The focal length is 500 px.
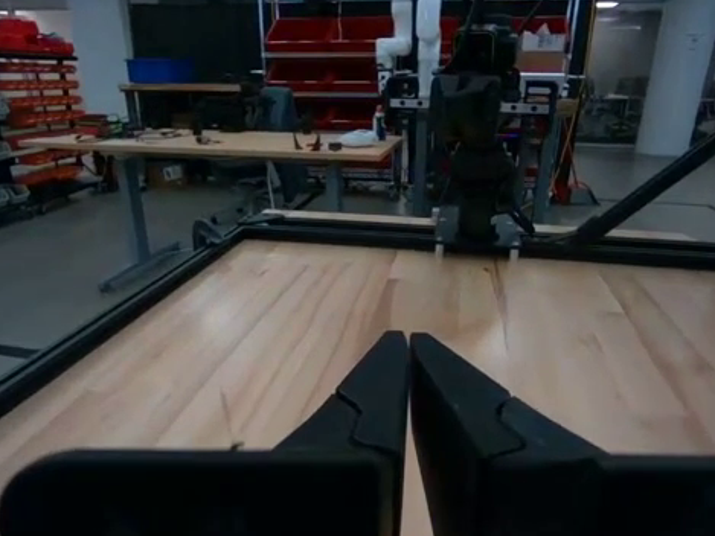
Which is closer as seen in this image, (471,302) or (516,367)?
(516,367)

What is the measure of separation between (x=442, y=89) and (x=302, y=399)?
331mm

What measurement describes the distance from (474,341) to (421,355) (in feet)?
1.358

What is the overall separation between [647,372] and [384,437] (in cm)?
45.9

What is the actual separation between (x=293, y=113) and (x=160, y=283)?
3127mm

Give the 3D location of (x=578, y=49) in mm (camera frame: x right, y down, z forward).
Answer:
(1493, -1475, 3290)

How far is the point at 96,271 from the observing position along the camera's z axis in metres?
3.076

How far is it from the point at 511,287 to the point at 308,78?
374.1 cm

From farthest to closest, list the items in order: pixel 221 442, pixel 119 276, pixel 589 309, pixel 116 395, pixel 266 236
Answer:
pixel 119 276, pixel 266 236, pixel 589 309, pixel 116 395, pixel 221 442

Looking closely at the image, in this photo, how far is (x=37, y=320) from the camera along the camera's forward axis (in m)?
2.467

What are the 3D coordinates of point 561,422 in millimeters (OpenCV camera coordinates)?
(157, 119, 371)

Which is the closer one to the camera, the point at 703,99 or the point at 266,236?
the point at 266,236

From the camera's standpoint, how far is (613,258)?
690 mm

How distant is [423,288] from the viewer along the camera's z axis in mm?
615

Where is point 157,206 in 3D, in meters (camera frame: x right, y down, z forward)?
(-1.622, -0.501, 4.056)

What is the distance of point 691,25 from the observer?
4.367 meters

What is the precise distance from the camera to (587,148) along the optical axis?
203.35 inches

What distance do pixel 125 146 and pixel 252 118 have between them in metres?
1.103

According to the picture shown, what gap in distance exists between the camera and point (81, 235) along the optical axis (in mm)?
3759

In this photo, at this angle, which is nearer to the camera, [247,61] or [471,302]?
[471,302]

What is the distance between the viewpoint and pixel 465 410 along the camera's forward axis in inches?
2.73

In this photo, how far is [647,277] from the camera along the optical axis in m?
0.643

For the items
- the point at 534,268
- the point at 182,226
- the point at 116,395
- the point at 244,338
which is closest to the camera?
the point at 116,395
